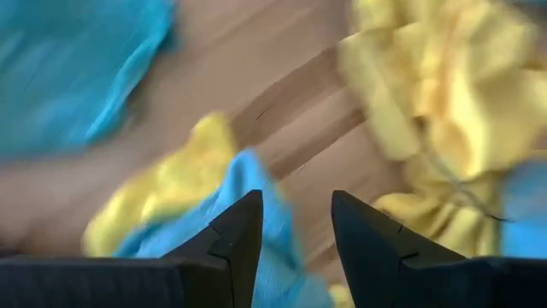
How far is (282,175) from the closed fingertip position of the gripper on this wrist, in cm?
18.2

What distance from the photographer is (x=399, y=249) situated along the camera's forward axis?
6.2 centimetres

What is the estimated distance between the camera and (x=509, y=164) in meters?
0.247

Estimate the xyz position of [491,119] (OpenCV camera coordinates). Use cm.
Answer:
(18.5, -3.2, 23.4)

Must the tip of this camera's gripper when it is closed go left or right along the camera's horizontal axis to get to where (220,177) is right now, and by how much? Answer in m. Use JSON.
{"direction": "left", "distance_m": 0.062}

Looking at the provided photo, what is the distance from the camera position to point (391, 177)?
31.1 centimetres

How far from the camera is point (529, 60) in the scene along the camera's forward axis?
245 millimetres

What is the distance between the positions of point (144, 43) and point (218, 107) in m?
0.089

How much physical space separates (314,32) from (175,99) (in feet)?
0.539

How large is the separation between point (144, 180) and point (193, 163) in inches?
1.84

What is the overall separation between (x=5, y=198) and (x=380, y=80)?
363mm

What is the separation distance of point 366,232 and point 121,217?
23.7 centimetres

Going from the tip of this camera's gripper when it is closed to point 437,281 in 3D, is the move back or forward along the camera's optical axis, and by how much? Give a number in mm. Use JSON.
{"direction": "back", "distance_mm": 62}

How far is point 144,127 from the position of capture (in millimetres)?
270

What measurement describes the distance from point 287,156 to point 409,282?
239 millimetres

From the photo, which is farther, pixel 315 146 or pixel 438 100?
pixel 315 146

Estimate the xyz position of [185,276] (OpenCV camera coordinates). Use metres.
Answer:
(-0.012, 0.015, 0.036)

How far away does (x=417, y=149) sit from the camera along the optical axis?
268 mm

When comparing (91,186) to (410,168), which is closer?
(91,186)

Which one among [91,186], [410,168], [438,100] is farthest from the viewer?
[410,168]

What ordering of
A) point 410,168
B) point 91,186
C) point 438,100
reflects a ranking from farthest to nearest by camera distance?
point 410,168 > point 91,186 > point 438,100

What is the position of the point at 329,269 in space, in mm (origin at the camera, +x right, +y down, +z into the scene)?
(58, 121, 296)

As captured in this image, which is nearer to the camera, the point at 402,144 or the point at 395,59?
the point at 395,59

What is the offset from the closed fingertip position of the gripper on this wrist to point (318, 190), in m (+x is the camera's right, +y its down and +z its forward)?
(0.036, 0.017, 0.187)

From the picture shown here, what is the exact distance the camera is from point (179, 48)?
0.908ft

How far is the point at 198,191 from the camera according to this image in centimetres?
25.5

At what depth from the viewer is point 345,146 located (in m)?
0.303
